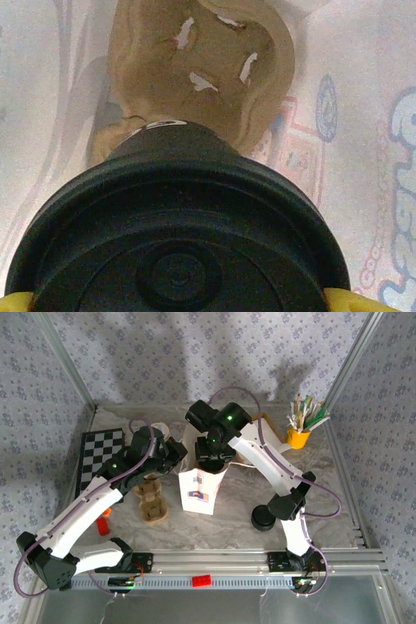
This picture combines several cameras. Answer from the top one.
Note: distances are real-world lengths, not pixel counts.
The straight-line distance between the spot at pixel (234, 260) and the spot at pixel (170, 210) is 0.7 inches.
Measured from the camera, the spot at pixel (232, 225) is 3.1 inches away.
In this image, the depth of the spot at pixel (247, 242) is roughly 3.0 inches.
